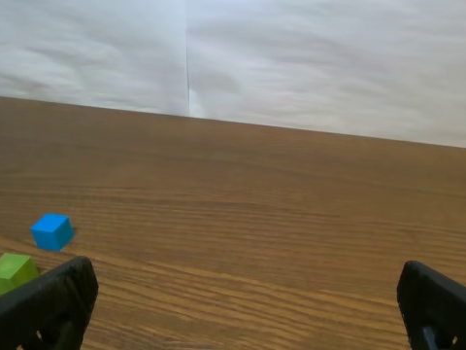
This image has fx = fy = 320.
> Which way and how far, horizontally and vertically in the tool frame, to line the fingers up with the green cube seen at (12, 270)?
Go 20.4 centimeters left and 12.5 centimeters down.
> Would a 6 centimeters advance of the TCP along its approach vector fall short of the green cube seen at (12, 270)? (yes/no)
Yes.
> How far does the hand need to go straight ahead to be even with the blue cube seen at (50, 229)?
I'd say 18.2 centimeters.
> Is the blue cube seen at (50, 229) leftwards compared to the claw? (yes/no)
Yes.
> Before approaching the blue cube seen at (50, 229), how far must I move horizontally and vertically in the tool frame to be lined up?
Shift 20.2 centimeters left and 12.5 centimeters down.
